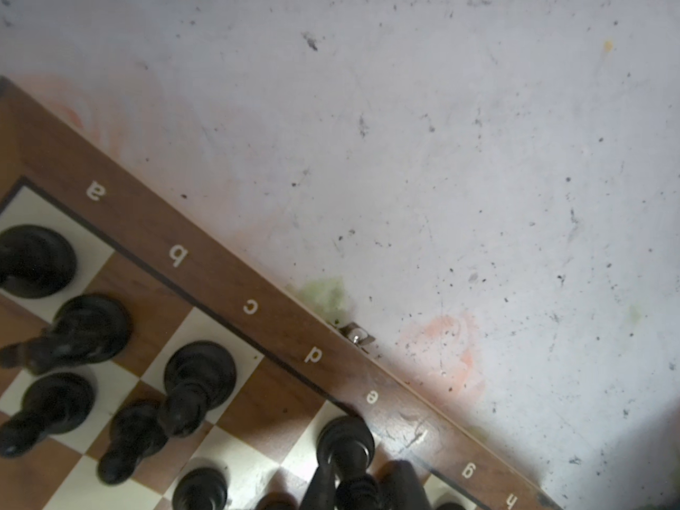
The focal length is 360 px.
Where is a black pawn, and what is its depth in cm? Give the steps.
Location: (59, 396)
Edge pixels: (28, 388), (50, 434)
Apparent size = √((50 - 28)² + (434 - 388)²) = 51 px
Actual size ≈ 1.4 cm
Distance from the camera = focal length · actual size / apparent size = 360 · 1.4 / 51 = 9.9 cm
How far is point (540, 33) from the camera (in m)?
0.143
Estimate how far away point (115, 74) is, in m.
0.108
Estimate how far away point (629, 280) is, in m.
0.169
